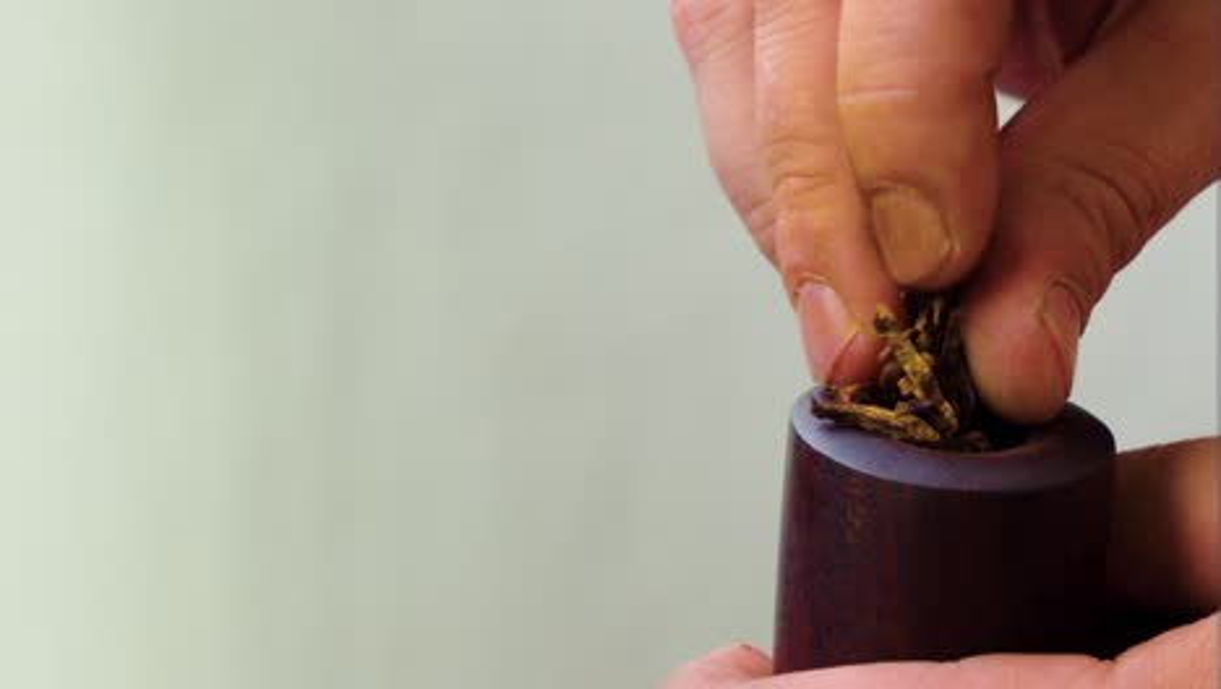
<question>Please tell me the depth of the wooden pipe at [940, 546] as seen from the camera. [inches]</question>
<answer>12.1 in.</answer>
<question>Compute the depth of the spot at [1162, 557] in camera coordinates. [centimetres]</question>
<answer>34.0 cm.</answer>
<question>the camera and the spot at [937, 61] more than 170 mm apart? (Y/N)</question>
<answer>Y.</answer>
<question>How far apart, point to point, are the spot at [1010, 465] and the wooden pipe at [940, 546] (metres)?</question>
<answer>0.013 m.</answer>
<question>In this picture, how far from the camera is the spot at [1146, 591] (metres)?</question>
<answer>0.343 m.</answer>
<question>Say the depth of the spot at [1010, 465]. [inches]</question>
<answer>12.1 in.</answer>
